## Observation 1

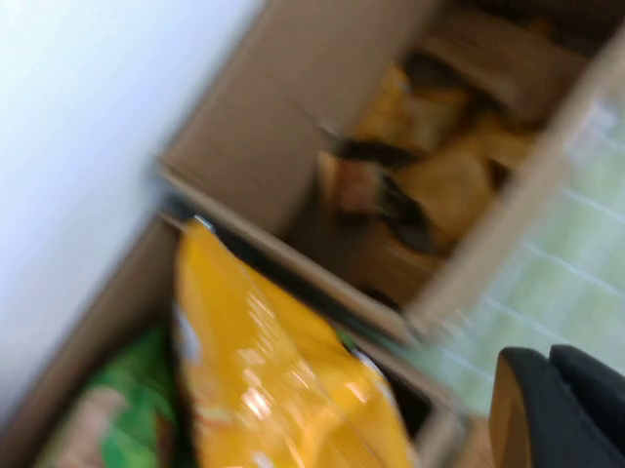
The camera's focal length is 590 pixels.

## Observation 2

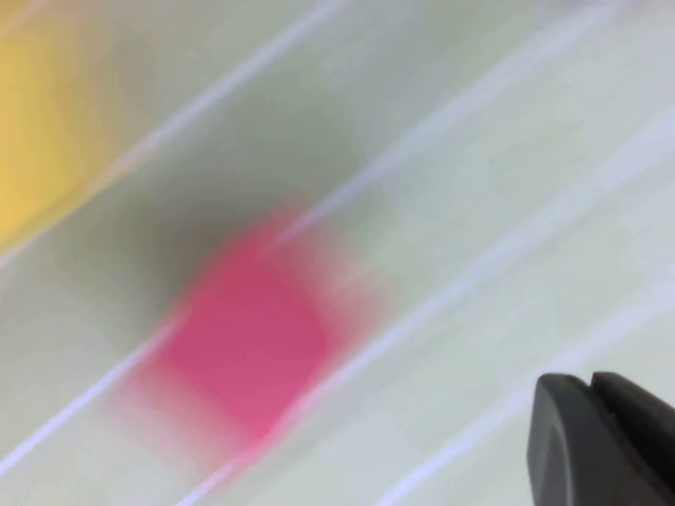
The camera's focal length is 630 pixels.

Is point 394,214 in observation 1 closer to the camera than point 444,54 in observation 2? No.
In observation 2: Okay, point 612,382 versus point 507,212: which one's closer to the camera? point 612,382
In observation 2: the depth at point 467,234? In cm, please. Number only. 20
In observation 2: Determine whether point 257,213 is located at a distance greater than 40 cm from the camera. No.
